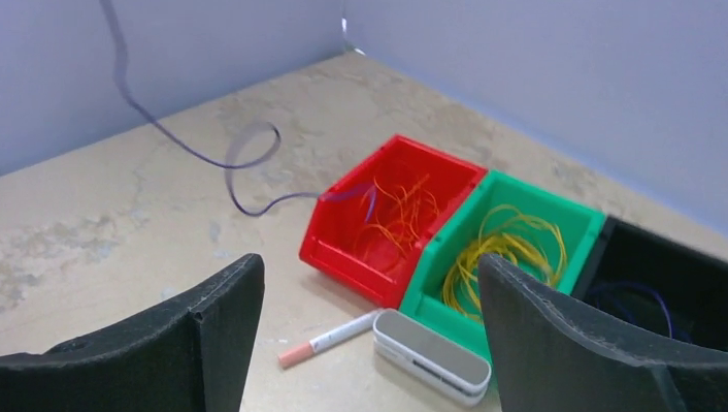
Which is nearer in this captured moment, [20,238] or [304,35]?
[20,238]

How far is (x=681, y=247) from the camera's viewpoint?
0.388 m

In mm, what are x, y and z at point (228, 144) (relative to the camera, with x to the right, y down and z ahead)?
(-197, -90, 658)

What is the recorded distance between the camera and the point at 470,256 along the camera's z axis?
17.73 inches

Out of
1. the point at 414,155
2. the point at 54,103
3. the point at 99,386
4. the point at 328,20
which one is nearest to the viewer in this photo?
the point at 99,386

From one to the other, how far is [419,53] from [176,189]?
0.462 meters

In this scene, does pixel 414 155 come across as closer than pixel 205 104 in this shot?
Yes

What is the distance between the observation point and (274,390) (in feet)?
1.249

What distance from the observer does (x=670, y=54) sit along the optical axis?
482 millimetres

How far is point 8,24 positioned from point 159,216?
31.6cm

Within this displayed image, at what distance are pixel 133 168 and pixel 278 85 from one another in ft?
0.951

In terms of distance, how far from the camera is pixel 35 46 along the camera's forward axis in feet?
1.980

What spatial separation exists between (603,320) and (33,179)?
718 mm

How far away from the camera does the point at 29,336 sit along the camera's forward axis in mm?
425

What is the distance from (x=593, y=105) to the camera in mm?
577

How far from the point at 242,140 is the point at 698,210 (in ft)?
1.988

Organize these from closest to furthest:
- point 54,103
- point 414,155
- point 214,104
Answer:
point 414,155 → point 54,103 → point 214,104

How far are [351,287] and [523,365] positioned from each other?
0.333 metres

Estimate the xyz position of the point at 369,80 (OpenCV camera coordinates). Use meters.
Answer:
(0.010, -0.224, 0.802)

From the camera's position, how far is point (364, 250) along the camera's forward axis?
49.3 cm

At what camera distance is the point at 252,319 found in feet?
0.438

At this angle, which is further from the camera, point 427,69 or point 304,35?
point 304,35

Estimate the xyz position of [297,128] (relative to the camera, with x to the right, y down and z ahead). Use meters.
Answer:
(-0.101, -0.117, 0.687)
